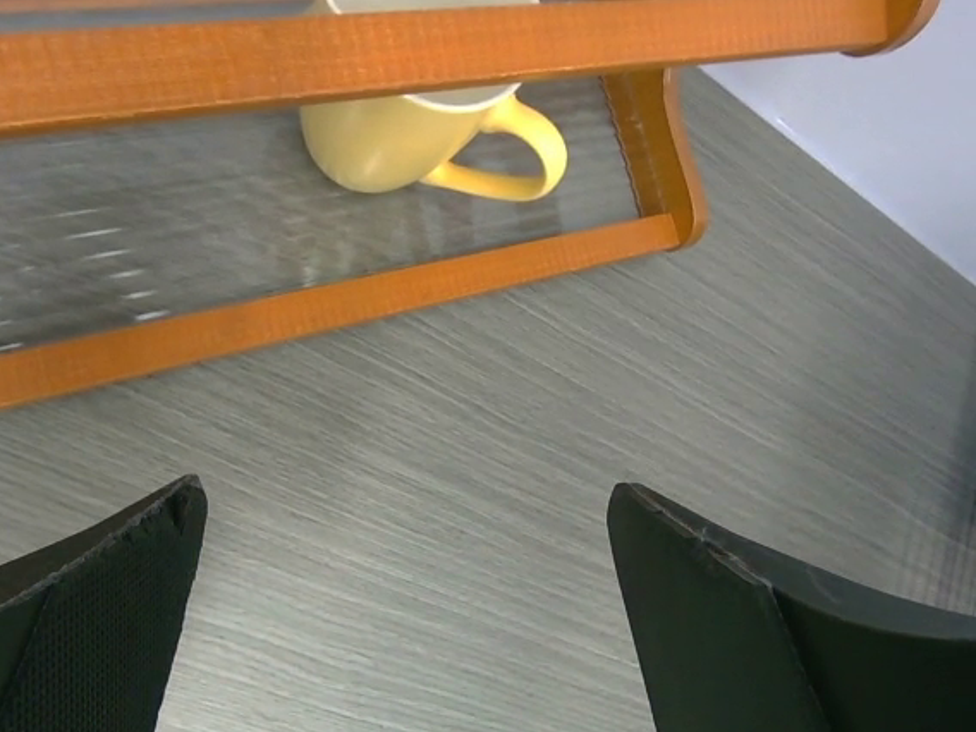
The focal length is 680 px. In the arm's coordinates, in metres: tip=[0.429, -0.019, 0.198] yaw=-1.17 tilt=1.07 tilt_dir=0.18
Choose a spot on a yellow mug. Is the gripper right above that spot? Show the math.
Yellow mug: at (382, 143)
Spot straight below the gripper: (276, 504)
Error right in the image ≈ 0.021 m
Error up in the image ≈ 0.137 m
Image right, in the arm's axes = (cos(yaw), sin(yaw)) = (cos(-1.17), sin(-1.17)) = (0.390, -0.921)
Image up, in the arm's axes = (-sin(yaw), cos(yaw)) = (0.921, 0.390)
Move = error right × image right + error up × image up = 0.021 × (0.390, -0.921) + 0.137 × (0.921, 0.390) = (0.134, 0.034) m
New position = tip + move = (0.429, -0.019) + (0.134, 0.034) = (0.563, 0.015) m
Length of the move = √(0.134² + 0.034²) = 0.138 m
Lined up (within 0.02 m)? 0.138 ≥ 0.02, so no
